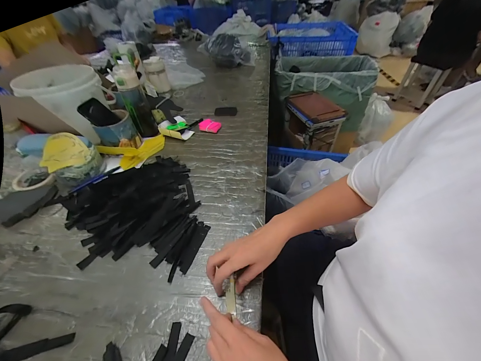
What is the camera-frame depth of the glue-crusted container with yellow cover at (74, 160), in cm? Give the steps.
Edge pixels: (40, 162), (102, 162)
Physical span across the line of sight ≈ 17.0 cm
Apparent span = 102 - 40 = 62 px
Focal length ≈ 200 px
Distance = focal length * physical span / apparent span = 200 * 17.0 / 62 = 54.8 cm
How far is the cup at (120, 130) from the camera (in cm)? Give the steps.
Edge pixels: (114, 109), (136, 148)
Physical span across the line of sight ≈ 13.8 cm
Apparent span = sqrt((136 - 114)^2 + (148 - 109)^2) = 45 px
Distance = focal length * physical span / apparent span = 200 * 13.8 / 45 = 61.3 cm
